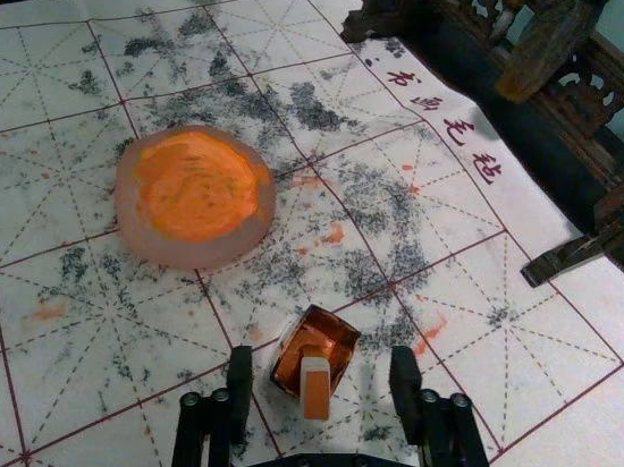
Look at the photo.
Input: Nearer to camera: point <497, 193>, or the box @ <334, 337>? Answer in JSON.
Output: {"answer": "box @ <334, 337>"}
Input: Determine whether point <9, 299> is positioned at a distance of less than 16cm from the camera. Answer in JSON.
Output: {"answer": false}
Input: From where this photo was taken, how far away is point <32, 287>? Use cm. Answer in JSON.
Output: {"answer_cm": 23.0}
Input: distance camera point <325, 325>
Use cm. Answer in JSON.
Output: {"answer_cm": 20.5}
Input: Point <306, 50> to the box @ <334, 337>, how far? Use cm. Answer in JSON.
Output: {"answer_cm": 26.2}
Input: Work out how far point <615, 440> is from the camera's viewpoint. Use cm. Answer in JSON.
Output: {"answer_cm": 23.5}
